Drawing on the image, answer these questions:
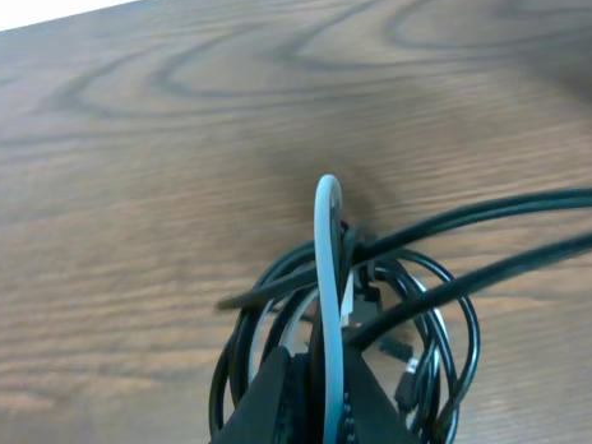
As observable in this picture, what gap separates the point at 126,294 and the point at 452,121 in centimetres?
28.1

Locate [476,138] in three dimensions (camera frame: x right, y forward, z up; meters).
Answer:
(0.141, 0.315, 0.065)

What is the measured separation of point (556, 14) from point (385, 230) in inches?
9.72

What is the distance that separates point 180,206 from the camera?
0.328 metres

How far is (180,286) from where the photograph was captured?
0.307 meters

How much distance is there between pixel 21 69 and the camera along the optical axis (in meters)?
0.395

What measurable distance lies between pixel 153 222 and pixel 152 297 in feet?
0.192

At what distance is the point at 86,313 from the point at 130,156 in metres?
0.128

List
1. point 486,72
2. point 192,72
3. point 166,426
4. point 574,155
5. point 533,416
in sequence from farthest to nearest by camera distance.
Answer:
point 192,72, point 486,72, point 574,155, point 166,426, point 533,416

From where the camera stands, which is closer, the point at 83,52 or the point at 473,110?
the point at 473,110

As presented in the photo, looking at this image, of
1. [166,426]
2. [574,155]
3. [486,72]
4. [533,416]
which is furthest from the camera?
[486,72]

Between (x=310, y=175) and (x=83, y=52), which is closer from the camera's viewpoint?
(x=310, y=175)

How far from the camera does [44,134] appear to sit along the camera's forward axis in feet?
1.203

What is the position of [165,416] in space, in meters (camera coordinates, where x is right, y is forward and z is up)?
(-0.087, 0.278, -0.130)

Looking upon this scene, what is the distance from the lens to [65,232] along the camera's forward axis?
0.333m

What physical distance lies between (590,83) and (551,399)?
245 millimetres

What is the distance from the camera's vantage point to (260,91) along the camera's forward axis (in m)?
0.354

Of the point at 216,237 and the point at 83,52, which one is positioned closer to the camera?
the point at 216,237

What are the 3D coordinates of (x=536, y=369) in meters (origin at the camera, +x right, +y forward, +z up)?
(0.156, 0.258, -0.095)

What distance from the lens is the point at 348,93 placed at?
0.342 m

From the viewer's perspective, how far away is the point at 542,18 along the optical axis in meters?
0.344

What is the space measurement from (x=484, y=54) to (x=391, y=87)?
0.085 meters

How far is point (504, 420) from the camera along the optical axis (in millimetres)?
251
